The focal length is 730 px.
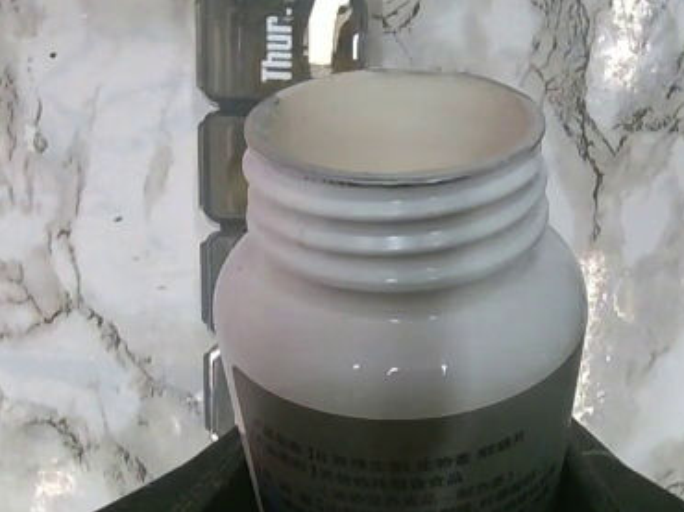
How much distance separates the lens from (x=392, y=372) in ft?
0.27

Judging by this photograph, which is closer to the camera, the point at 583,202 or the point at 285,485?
the point at 285,485

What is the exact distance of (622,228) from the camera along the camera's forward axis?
197 millimetres

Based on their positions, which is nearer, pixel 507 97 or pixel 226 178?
pixel 507 97

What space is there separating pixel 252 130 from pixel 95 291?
13.9cm

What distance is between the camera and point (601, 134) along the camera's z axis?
0.639 feet

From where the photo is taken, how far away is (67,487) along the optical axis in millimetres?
222

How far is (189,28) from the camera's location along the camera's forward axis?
203 millimetres

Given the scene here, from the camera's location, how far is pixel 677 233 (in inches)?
7.71

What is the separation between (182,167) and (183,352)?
5.2 cm

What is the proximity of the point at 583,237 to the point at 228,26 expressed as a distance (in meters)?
0.11

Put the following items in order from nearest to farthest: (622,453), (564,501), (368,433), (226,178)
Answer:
(368,433) → (564,501) → (226,178) → (622,453)

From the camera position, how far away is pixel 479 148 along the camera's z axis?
0.291 ft

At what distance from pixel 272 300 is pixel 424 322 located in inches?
0.74

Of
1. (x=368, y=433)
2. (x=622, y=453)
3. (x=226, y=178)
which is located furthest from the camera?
(x=622, y=453)

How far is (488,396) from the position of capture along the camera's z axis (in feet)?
0.28

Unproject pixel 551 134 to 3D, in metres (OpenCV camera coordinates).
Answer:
(0.057, -0.033, 0.196)

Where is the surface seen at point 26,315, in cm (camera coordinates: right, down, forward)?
(-8.8, 1.7, 21.7)

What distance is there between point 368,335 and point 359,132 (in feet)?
0.09

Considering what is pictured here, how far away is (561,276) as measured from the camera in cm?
9.2

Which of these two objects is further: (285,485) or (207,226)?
(207,226)

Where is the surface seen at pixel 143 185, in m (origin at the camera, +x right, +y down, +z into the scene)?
(-0.053, -0.018, 0.209)

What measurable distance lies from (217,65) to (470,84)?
0.10m
